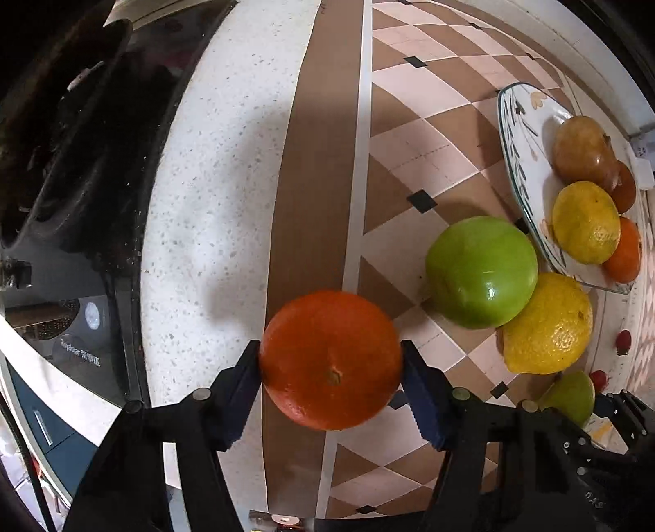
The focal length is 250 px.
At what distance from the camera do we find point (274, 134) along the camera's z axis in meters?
0.131

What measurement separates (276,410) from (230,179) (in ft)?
0.466

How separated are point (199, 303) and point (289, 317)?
72 mm

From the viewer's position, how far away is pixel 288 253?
0.440 feet

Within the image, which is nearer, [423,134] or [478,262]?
[478,262]

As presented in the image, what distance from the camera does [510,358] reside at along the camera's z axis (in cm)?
11.7

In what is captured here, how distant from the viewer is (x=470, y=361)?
140 millimetres

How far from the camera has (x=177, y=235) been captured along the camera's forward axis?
13.3 cm

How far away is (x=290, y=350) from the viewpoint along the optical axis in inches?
3.58

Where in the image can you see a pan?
(62, 135)

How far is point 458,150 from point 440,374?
0.137 metres

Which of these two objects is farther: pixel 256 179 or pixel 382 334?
pixel 256 179

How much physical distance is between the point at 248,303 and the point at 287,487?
0.484ft

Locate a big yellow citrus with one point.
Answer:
(549, 323)

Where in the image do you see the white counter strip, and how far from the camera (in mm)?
(213,197), 132 mm

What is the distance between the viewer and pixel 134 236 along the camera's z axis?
0.421ft

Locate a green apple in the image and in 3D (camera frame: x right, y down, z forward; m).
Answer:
(481, 272), at (0.061, -0.002, 0.088)

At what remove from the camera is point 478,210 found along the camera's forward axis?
0.136m

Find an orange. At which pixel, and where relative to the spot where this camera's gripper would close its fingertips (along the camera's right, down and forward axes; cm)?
(330, 360), offset (0.1, -0.4, -4.3)

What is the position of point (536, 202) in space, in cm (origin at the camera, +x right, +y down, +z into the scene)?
(14.6, -5.3, 12.7)

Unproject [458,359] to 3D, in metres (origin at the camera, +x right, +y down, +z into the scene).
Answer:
(0.082, 0.052, 0.139)

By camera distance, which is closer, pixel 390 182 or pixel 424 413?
pixel 424 413
